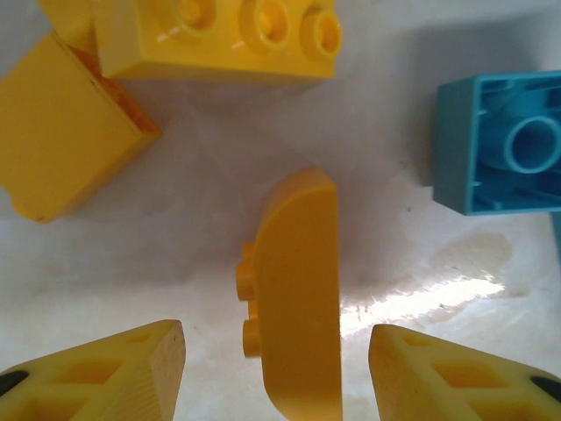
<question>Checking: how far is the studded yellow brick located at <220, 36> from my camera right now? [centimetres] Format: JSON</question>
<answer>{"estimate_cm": 6.0}</answer>
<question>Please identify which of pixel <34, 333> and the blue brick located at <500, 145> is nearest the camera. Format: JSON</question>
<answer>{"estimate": "blue brick located at <500, 145>"}</answer>
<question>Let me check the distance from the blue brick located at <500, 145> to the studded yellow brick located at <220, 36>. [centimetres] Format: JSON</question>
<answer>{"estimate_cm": 6.7}</answer>
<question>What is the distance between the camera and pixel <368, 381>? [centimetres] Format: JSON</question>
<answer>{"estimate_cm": 12.0}</answer>
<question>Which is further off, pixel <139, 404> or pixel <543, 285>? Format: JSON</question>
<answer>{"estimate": "pixel <543, 285>"}</answer>
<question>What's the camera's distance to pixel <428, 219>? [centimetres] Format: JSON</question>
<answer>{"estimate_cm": 10.5}</answer>
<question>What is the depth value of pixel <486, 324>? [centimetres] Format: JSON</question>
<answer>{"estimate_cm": 11.4}</answer>
